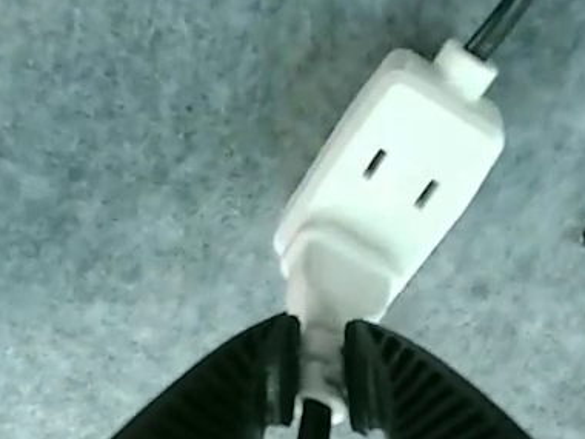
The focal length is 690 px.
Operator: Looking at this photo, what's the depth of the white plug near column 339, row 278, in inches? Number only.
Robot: 5.1
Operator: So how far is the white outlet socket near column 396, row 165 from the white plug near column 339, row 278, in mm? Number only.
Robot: 24
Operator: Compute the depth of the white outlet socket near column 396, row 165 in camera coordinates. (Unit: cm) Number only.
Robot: 12.4
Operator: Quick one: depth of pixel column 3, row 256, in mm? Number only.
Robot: 177
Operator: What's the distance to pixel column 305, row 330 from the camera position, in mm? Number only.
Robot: 125
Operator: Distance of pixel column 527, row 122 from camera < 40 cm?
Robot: yes
